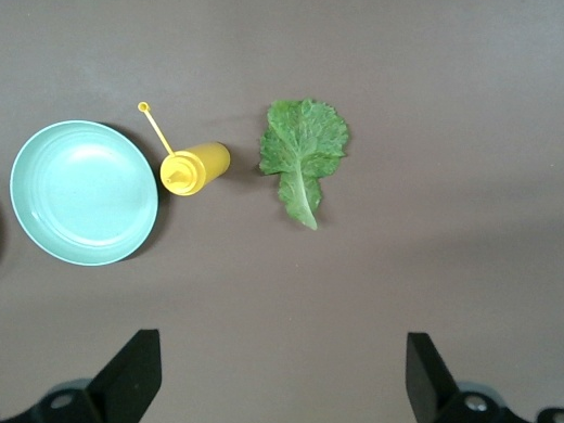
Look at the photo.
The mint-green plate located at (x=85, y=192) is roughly 197 millimeters across.
